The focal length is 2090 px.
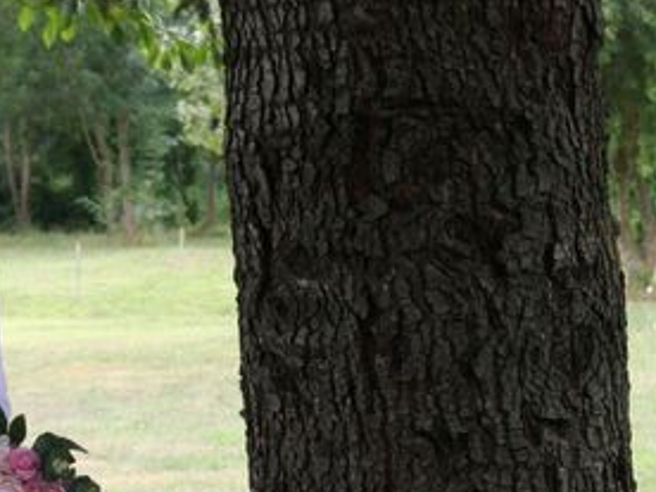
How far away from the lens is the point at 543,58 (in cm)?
522

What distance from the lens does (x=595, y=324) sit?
5.25 metres

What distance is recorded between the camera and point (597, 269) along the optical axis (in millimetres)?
5281

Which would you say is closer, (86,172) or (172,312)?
(172,312)

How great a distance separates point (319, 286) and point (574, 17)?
3.07 feet

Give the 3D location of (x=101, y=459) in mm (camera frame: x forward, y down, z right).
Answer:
(16834, 1724, -1831)

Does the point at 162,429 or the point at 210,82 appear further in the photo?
the point at 210,82

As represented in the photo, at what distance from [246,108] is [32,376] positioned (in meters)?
17.8

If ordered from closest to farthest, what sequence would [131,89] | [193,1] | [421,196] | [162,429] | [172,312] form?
[421,196] → [193,1] → [162,429] → [172,312] → [131,89]

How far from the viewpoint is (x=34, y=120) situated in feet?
182

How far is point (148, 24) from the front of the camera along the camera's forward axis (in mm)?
9347

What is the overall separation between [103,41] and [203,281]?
63.0 feet

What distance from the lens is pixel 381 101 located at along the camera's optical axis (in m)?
5.15

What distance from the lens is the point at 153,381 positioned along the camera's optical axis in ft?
73.3

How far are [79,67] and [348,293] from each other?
164ft

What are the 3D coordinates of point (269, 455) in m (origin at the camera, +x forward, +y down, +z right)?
(5.36, 0.54, -0.15)

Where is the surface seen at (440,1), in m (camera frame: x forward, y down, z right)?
(5.14, -0.60, 0.28)

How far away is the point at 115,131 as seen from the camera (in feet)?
186

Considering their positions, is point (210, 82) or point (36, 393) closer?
point (36, 393)

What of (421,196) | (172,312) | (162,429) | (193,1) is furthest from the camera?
(172,312)

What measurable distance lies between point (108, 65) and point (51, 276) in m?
17.5

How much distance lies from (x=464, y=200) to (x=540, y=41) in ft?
1.48

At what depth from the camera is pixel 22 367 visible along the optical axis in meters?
23.8
